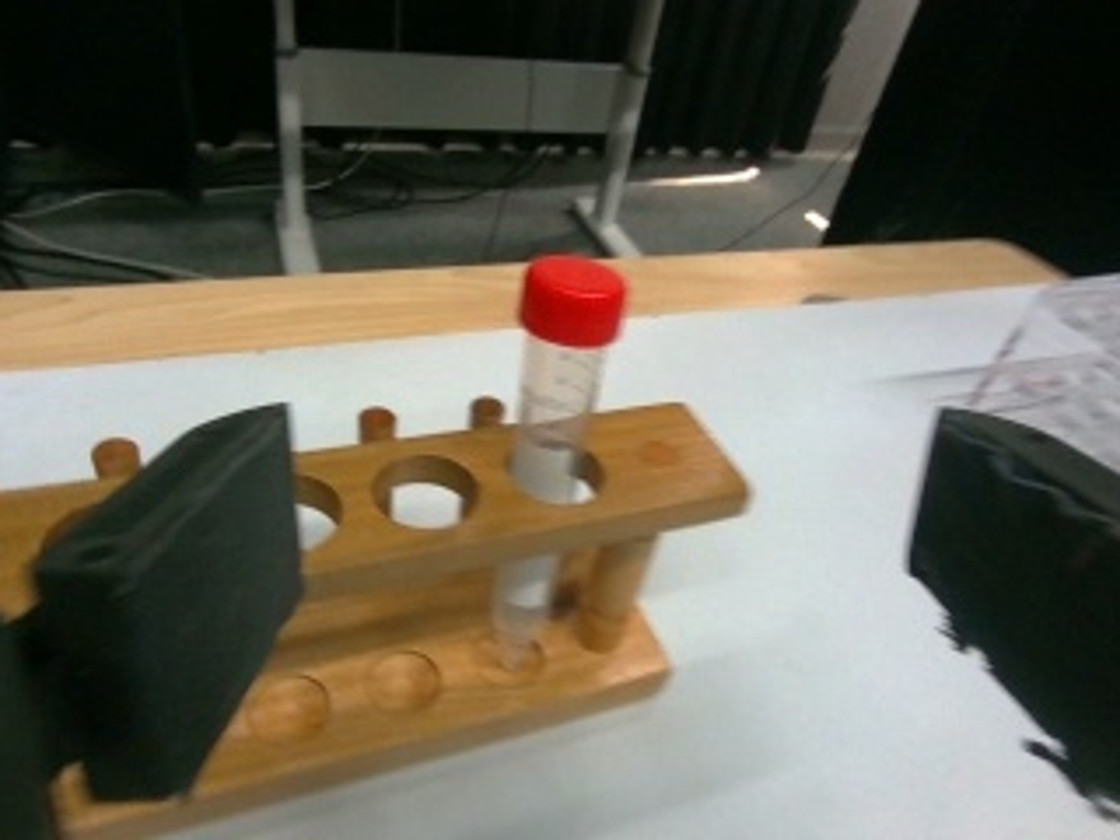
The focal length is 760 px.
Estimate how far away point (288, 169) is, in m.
1.54
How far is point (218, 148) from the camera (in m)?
1.96
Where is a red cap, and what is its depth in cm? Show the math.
Position in the image: (575, 295)
Edges: (522, 292), (622, 310)
Apparent span = √((622 − 522)² + (310 − 292)²) = 102 px
True span ≈ 1.9 cm
Distance = focal length × true span ÷ apparent span = 760 × 1.9 ÷ 102 = 14.2 cm
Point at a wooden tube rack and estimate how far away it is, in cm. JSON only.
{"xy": [390, 691], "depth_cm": 20.2}
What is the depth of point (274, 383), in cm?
31.4
